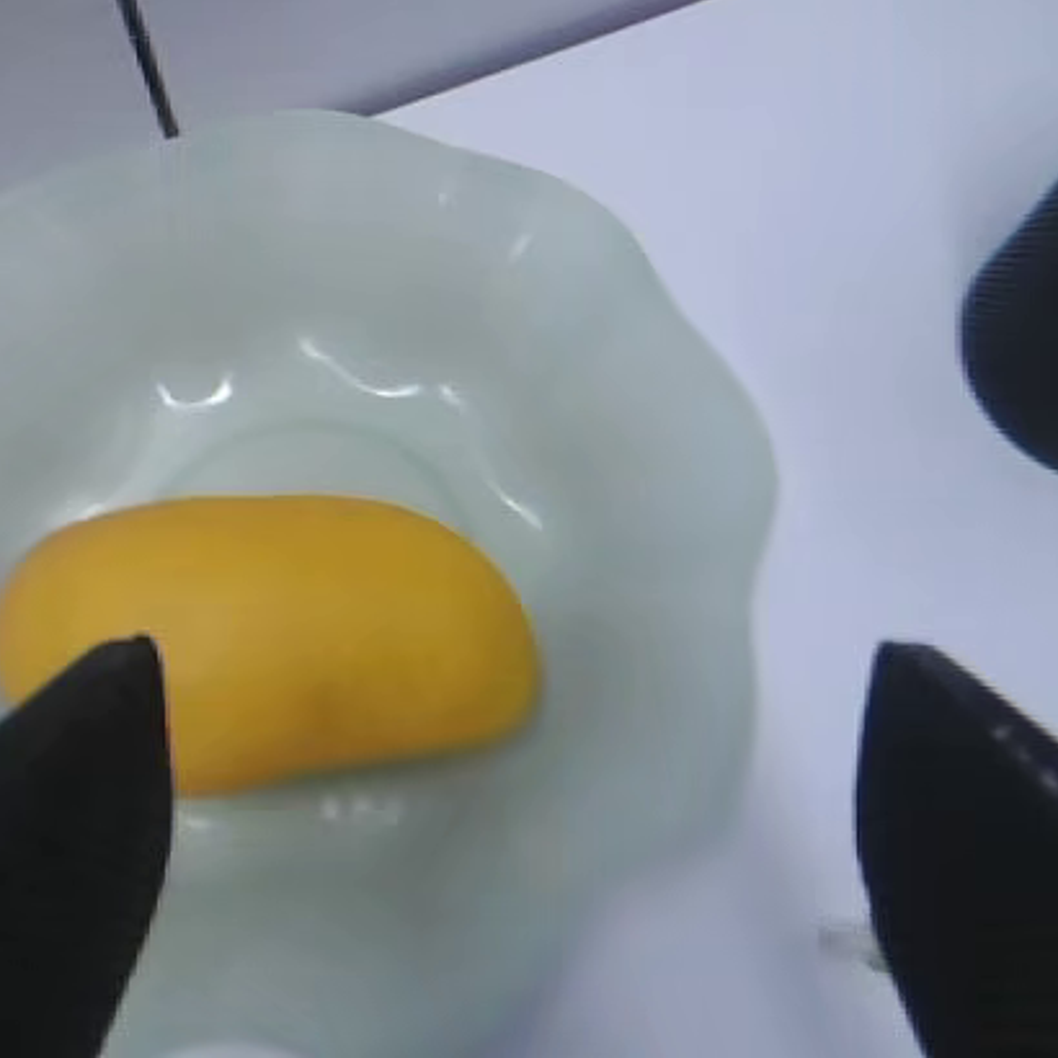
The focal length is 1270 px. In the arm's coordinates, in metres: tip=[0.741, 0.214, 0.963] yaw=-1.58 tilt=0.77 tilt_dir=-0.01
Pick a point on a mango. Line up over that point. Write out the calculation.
Mango: pixel (334, 633)
Going straight down, the gripper lands at: (488, 860)
Gap right in the image ~ -0.032 m
Gap up in the image ~ 0.042 m
Image right, in the arm's axes = (cos(yaw), sin(yaw)) = (cos(-1.58), sin(-1.58)) = (-0.009, -1.000)
Image up, in the arm's axes = (-sin(yaw), cos(yaw)) = (1.000, -0.009)
Move = gap right * image right + gap up * image up = -0.032 * (-0.009, -1.000) + 0.042 * (1.000, -0.009) = (0.042, 0.032) m
Target = tip + move = (0.741, 0.214) + (0.042, 0.032) = (0.783, 0.246) m
Distance to move = sqrt(0.042**2 + 0.032**2) = 0.053 m
Lined up before the move (within 0.02 m)? 0.053 >= 0.02, so no
